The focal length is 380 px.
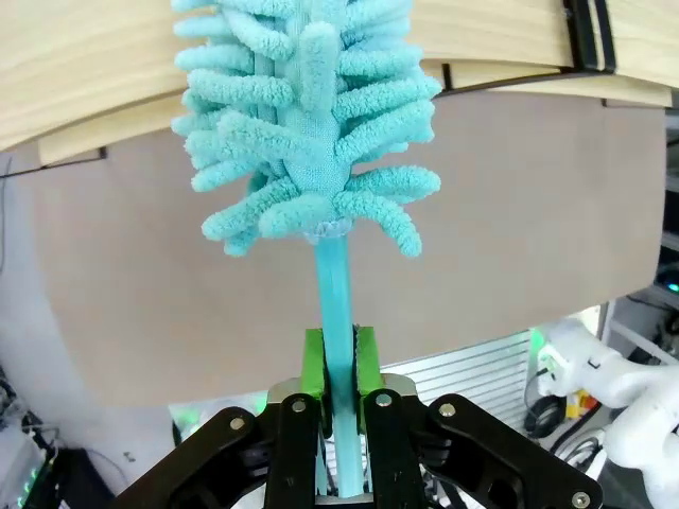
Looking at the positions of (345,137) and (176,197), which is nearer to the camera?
(345,137)

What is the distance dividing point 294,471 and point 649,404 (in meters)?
0.78

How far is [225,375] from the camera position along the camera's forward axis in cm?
56.4

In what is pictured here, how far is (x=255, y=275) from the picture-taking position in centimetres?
52.4

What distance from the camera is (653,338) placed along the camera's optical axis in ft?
6.81

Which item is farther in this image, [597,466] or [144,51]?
[597,466]

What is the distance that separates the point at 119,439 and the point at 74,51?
6.528ft

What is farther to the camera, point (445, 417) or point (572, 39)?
point (572, 39)

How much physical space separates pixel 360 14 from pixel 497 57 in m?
0.11

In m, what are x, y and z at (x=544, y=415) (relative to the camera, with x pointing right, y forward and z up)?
(0.569, 0.929, -0.434)

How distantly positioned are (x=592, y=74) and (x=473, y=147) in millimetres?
368

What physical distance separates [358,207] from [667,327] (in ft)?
10.22

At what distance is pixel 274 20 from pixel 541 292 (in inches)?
26.35

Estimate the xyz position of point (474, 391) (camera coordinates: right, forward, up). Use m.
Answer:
(0.315, 0.854, -0.312)

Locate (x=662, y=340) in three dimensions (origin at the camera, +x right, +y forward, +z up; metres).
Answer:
(2.291, 2.048, -0.571)

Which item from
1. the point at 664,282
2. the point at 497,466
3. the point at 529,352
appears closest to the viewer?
the point at 497,466

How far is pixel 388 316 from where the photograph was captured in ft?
1.92

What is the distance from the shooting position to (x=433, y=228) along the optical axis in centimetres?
55.3

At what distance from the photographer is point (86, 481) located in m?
1.48

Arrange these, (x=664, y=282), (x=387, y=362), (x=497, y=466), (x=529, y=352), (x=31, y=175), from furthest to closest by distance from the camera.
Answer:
(x=664, y=282)
(x=529, y=352)
(x=387, y=362)
(x=31, y=175)
(x=497, y=466)

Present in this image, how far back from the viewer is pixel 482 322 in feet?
2.05

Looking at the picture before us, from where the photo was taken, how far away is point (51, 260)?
45.5 cm

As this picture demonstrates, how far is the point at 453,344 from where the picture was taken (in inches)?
24.57
